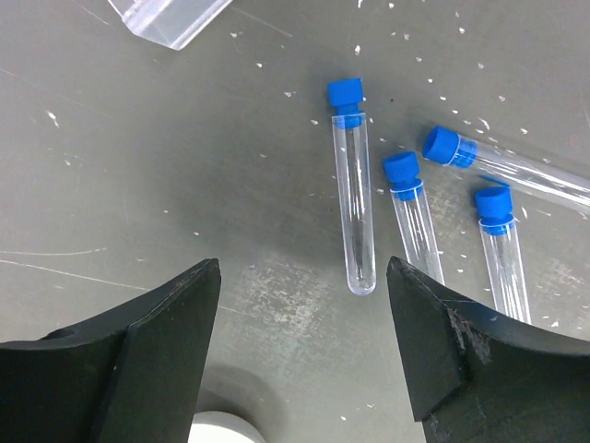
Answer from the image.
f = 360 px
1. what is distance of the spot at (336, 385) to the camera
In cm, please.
18.2
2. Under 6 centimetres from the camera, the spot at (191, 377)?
no
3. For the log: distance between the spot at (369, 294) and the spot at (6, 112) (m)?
0.177
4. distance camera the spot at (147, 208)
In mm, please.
161
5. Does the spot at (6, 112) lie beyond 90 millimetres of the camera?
yes
